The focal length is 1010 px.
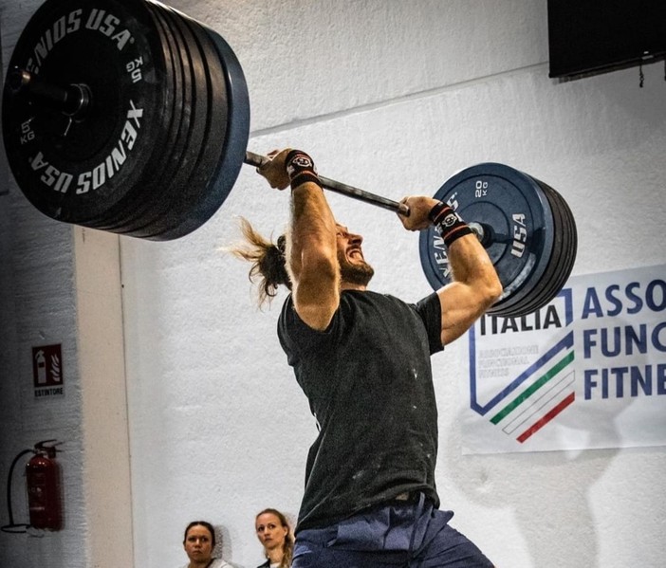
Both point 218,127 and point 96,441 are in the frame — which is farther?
point 96,441

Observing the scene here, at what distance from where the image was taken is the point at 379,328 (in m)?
2.38

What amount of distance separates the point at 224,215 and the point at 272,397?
0.87 m

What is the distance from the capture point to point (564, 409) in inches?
142

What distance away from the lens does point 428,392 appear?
2400 mm

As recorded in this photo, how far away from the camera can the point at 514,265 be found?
121 inches

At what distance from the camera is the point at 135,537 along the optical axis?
15.4 ft

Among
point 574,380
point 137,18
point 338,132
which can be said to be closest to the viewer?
point 137,18

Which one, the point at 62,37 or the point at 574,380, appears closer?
the point at 62,37

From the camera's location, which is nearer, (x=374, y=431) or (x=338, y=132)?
(x=374, y=431)

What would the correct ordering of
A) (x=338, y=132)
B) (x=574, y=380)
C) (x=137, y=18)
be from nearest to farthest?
(x=137, y=18) < (x=574, y=380) < (x=338, y=132)

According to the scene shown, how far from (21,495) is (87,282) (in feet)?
3.55

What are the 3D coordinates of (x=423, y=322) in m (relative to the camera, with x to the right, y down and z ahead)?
(0.23, 0.10, 2.57)

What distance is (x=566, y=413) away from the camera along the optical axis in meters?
3.61

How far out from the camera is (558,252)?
122 inches

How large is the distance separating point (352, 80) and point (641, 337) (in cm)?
165

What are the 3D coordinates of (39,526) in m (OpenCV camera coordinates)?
(-1.35, 1.12, 4.64)

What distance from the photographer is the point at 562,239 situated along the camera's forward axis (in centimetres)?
312

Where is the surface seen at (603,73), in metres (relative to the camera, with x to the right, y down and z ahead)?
(0.98, -0.76, 3.65)

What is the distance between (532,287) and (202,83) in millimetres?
1374

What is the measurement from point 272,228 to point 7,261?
57.1 inches

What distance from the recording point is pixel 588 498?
3521 millimetres

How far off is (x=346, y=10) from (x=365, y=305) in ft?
7.42
